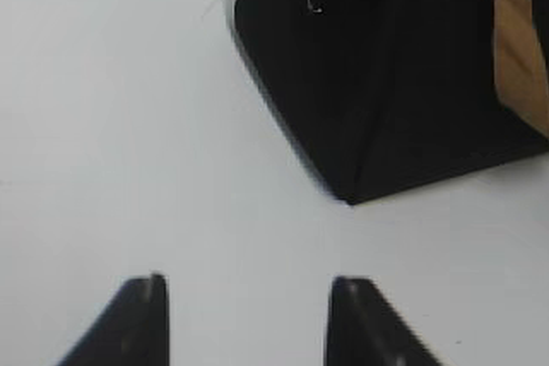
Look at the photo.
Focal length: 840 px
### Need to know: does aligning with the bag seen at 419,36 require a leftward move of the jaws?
No

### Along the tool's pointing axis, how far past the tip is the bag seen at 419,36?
251 mm

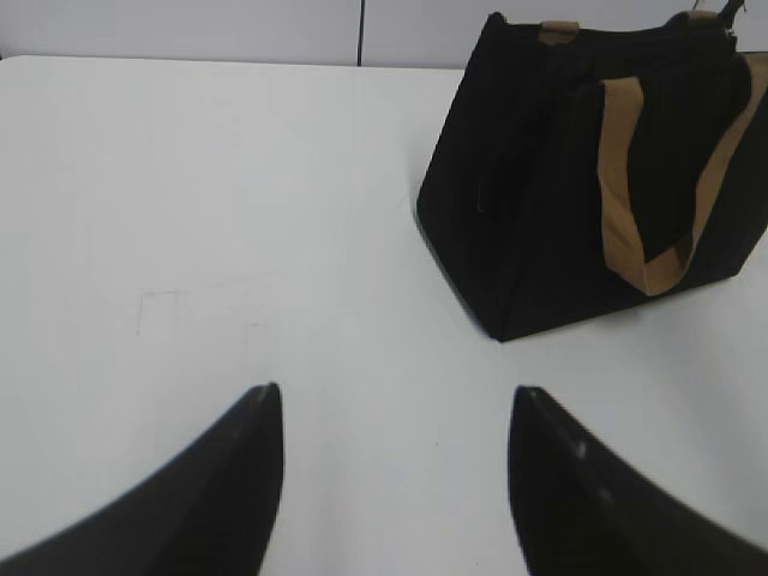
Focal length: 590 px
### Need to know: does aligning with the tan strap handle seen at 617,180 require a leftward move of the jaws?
No

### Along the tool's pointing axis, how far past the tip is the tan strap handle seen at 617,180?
243 mm

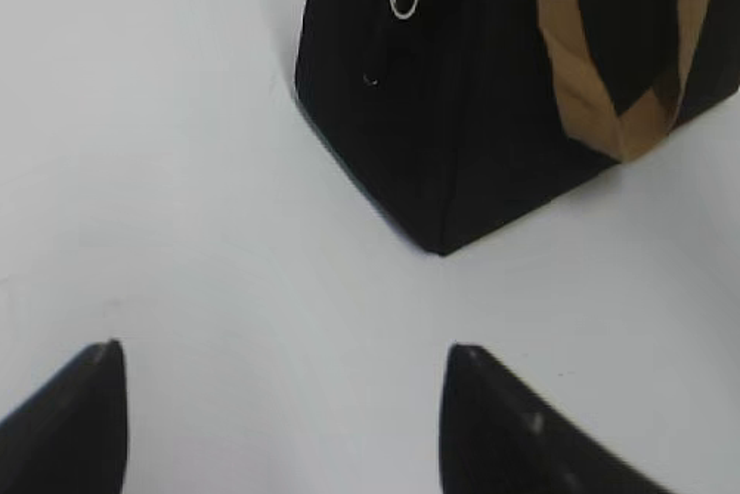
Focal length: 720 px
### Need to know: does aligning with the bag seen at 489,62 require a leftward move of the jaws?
No

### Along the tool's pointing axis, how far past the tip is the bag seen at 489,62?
187 mm

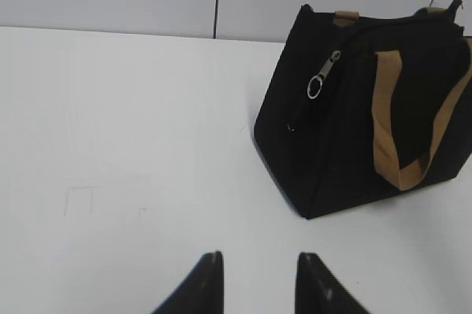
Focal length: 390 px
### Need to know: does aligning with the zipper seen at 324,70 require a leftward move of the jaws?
No

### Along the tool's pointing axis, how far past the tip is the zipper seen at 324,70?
251 mm

